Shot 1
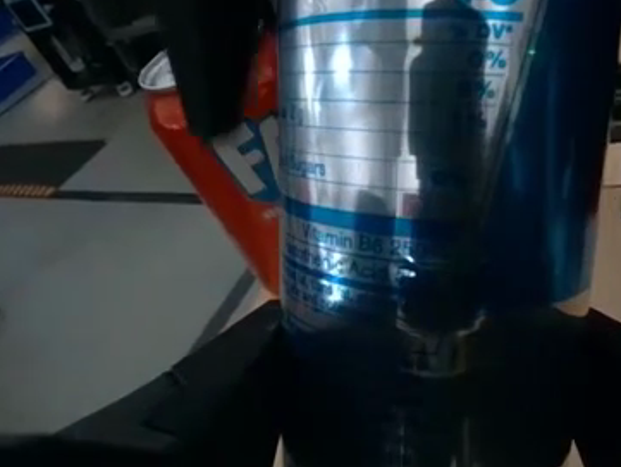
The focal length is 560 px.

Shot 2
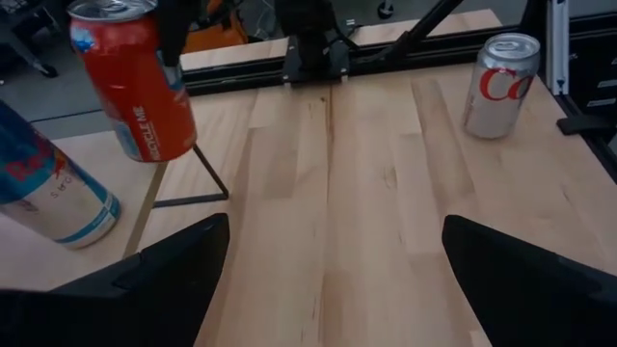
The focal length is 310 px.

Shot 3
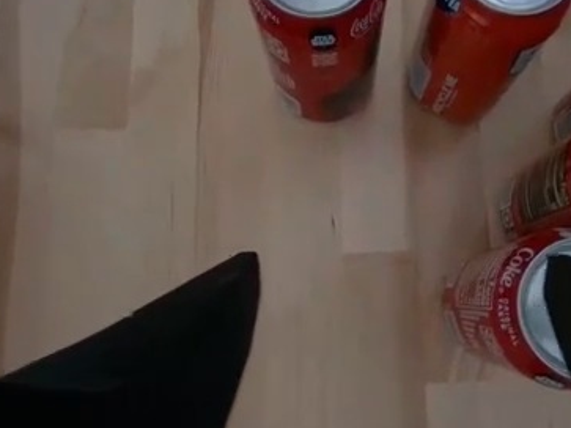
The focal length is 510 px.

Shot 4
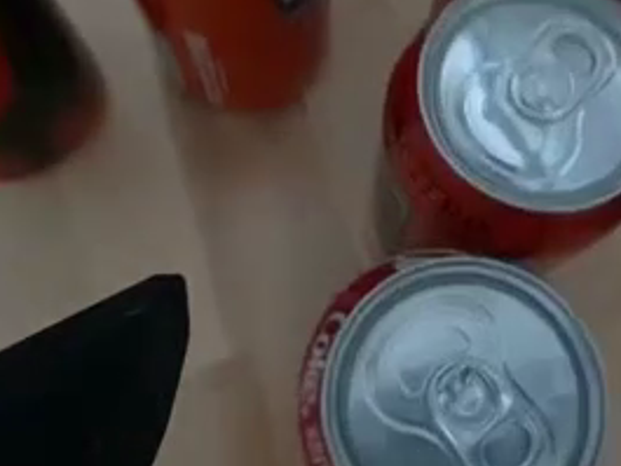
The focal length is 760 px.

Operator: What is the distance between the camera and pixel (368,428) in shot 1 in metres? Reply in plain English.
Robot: Pixel (368,428) in shot 1 sits about 0.079 metres away.
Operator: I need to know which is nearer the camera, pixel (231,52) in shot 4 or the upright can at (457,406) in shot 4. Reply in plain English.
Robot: The upright can at (457,406) in shot 4 is closer.
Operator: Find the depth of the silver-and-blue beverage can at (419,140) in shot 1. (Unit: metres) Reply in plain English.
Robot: Approximately 0.067 metres.
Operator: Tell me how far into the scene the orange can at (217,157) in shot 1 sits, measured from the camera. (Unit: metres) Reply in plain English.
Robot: 0.221 metres, roughly.
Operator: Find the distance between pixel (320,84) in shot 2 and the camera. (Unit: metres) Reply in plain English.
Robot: About 0.584 metres from the camera.
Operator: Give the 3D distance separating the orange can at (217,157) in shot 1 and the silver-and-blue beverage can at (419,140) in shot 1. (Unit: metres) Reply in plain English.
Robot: Best guess: 0.163 metres.
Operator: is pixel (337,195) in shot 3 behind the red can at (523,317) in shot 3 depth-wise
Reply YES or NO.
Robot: YES
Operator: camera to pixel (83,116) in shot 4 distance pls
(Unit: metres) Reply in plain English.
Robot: I'd say 0.273 metres.
